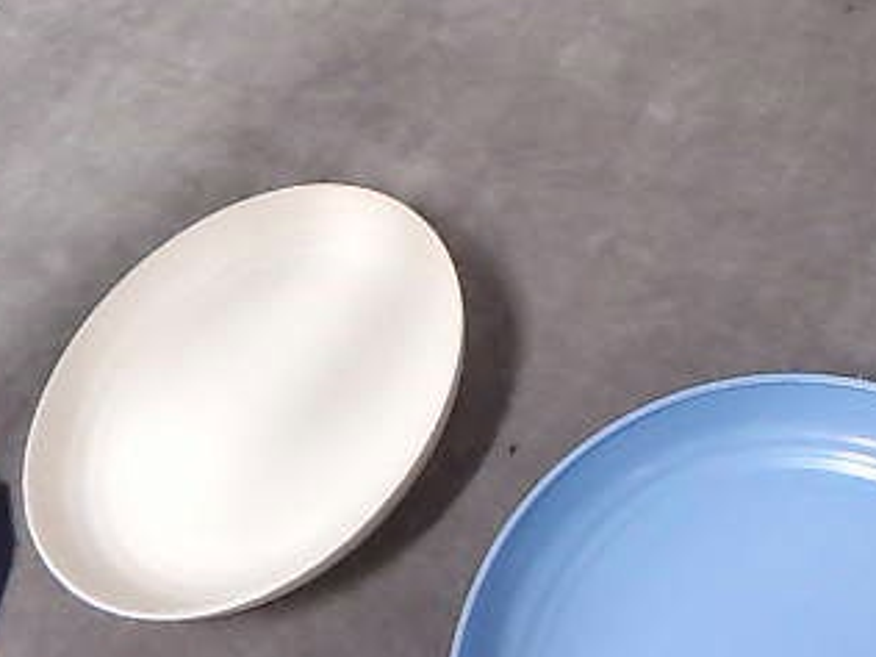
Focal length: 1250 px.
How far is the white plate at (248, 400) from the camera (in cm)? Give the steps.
True span ≈ 19.5 cm
Opposite edges: (65, 584), (426, 223)
Apparent span = √((426 - 65)² + (584 - 223)²) = 511 px
Depth = focal length × true span / apparent span = 1250 × 19.5 / 511 = 47.7 cm
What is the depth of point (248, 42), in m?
0.696
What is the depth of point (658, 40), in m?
0.567
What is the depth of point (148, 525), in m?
0.499
